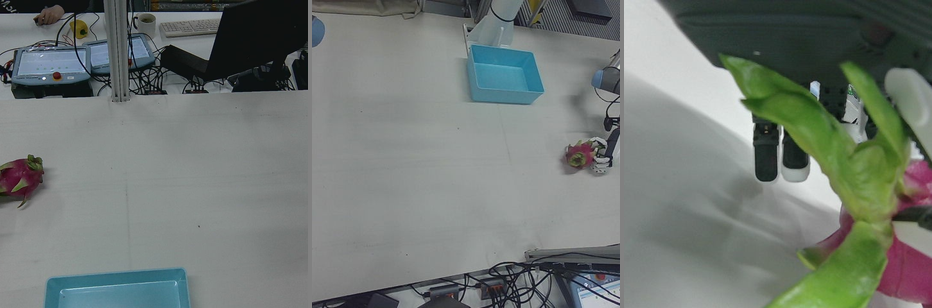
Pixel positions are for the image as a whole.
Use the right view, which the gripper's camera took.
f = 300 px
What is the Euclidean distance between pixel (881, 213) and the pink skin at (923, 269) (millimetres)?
62 mm
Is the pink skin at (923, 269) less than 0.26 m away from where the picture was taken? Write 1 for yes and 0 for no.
1
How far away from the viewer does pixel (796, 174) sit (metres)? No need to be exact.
0.21 m
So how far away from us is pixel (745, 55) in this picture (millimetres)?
105 mm
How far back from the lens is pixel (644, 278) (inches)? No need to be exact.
7 in
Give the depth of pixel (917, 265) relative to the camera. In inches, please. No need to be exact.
6 in
